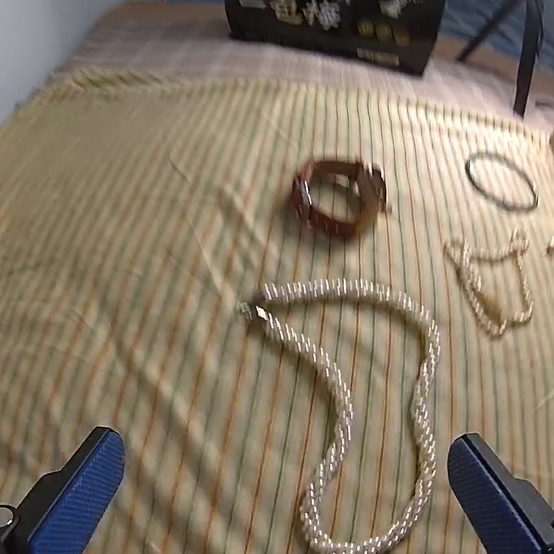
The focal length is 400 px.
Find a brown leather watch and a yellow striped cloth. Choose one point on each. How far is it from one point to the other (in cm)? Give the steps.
Brown leather watch: pixel (365, 178), depth ≈ 24.4 cm
Yellow striped cloth: pixel (89, 254), depth ≈ 21.8 cm
Gap in the image plane ≈ 17.5 cm
Depth gap = 24.4 − 21.8 = 2.6 cm
Distance = √(gap in the image plane² + depth gap²) = √(17.5² + 2.6²) = 17.7 cm
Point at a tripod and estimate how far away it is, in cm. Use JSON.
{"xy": [529, 50], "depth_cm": 32.3}
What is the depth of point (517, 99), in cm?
36.8
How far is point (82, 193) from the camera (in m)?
0.238
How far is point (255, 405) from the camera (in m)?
0.186
